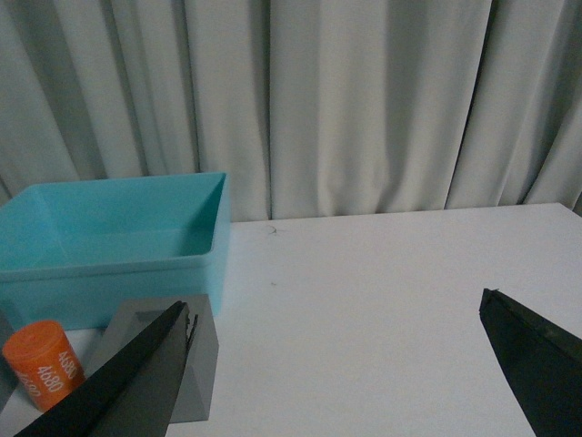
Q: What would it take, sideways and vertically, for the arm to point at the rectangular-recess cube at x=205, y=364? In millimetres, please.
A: left by 91, down by 220
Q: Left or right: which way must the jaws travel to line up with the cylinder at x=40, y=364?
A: left
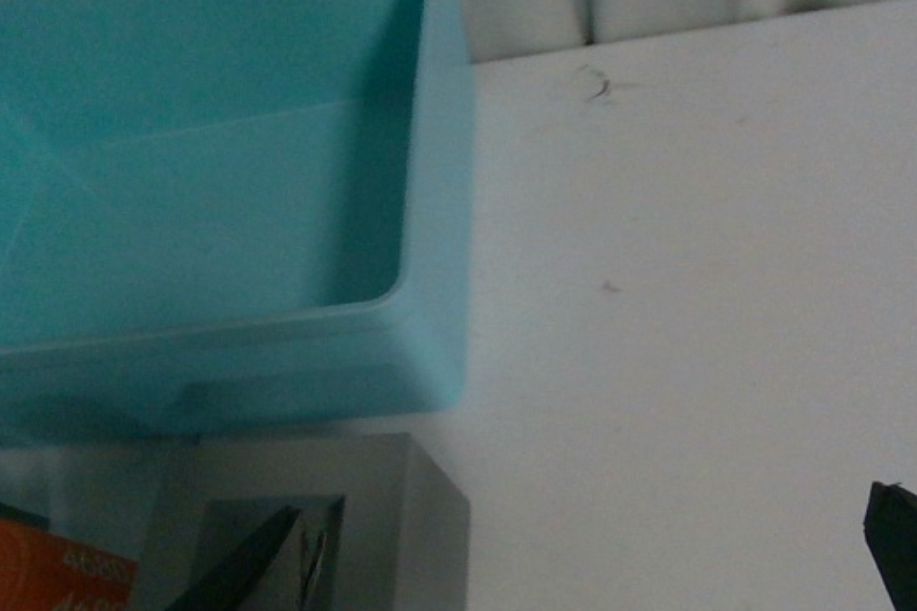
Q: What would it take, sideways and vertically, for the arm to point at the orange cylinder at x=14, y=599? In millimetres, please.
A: left by 169, down by 112
